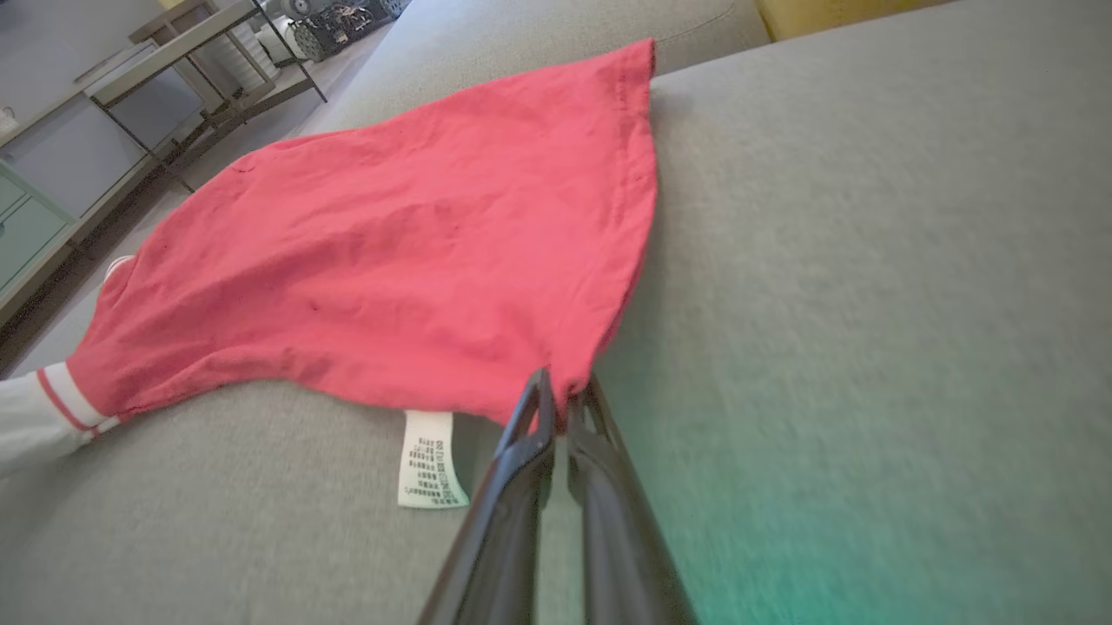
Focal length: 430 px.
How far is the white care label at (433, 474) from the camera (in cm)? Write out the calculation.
Physical size: about 3.1 cm
Endpoints: (433, 412), (433, 508)
Apparent size = 508 - 412 = 96 px
Distance = focal length * physical size / apparent size = 430 * 3.1 / 96 = 13.9 cm
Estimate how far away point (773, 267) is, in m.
0.145
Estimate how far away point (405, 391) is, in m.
0.158
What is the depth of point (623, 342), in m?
0.147
